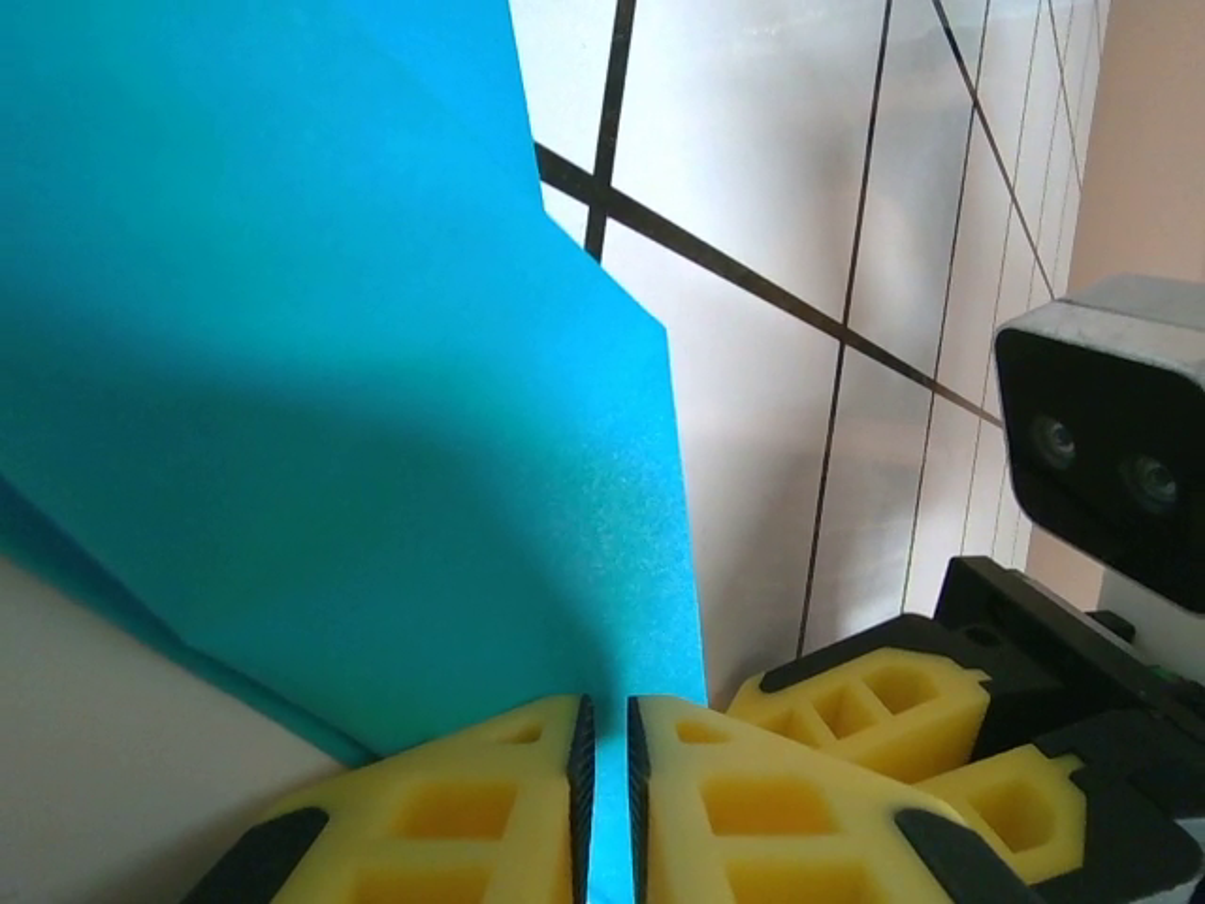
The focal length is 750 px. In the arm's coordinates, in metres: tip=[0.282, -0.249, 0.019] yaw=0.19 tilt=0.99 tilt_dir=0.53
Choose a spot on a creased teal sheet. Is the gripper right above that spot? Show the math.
Creased teal sheet: at (336, 419)
Where the gripper would land: (605, 725)
Gap right in the image ~ -0.034 m
Gap up in the image ~ 0.042 m
Image right, in the arm's axes = (cos(yaw), sin(yaw)) = (cos(0.19), sin(0.19)) = (0.982, 0.189)
Image up, in the arm's axes = (-sin(yaw), cos(yaw)) = (-0.189, 0.982)
Move = gap right * image right + gap up * image up = -0.034 * (0.982, 0.189) + 0.042 * (-0.189, 0.982) = (-0.041, 0.035) m
New position = tip + move = (0.282, -0.249) + (-0.041, 0.035) = (0.241, -0.214) m
Distance to move = sqrt((-0.041)**2 + 0.035**2) = 0.054 m
Lined up (within 0.02 m)? 0.054 >= 0.02, so no
